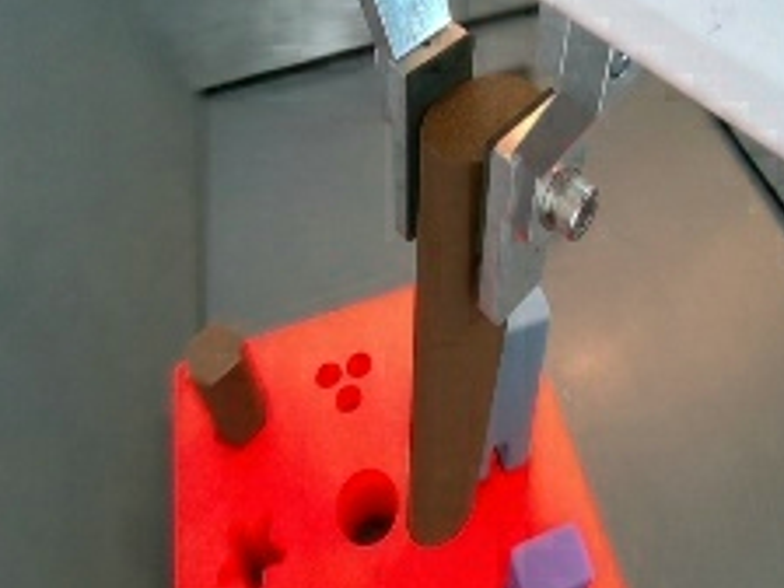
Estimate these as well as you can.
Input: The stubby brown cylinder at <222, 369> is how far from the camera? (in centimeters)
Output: 29.5 centimetres
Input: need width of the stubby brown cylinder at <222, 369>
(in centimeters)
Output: 2.9 centimetres
